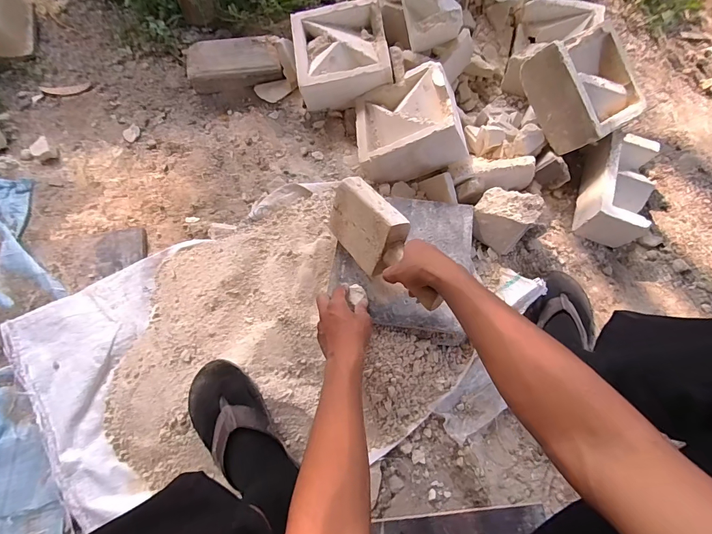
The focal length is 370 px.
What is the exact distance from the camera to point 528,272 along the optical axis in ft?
2.392

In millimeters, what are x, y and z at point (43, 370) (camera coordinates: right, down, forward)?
(-525, 173, 674)

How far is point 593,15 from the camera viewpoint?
31.75 inches

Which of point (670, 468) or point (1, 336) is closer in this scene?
point (670, 468)

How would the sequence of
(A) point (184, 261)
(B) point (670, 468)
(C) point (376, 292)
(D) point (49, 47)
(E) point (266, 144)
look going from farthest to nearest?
(D) point (49, 47) > (E) point (266, 144) > (A) point (184, 261) > (C) point (376, 292) > (B) point (670, 468)

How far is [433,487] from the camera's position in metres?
0.613

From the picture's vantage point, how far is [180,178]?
2.734 ft

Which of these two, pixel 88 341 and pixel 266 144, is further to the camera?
pixel 266 144

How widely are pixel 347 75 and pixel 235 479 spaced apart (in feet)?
2.471

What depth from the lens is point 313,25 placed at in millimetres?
822

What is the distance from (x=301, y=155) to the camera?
0.827m

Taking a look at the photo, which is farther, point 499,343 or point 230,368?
point 230,368

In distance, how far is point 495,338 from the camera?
14.31 inches

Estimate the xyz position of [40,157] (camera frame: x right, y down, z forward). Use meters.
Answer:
(-0.687, -0.241, 0.865)

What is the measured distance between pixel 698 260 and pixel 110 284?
1.140m

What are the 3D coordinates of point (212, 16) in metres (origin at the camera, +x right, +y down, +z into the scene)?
(-0.346, -0.612, 0.925)

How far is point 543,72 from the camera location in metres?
0.688

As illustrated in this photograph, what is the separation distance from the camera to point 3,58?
97.2 centimetres

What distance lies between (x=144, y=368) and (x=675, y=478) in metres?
0.717

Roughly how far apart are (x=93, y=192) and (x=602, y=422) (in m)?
0.973

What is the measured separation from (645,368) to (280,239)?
593 millimetres

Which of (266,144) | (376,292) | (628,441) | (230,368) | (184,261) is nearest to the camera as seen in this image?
(628,441)

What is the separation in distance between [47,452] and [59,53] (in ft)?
3.135
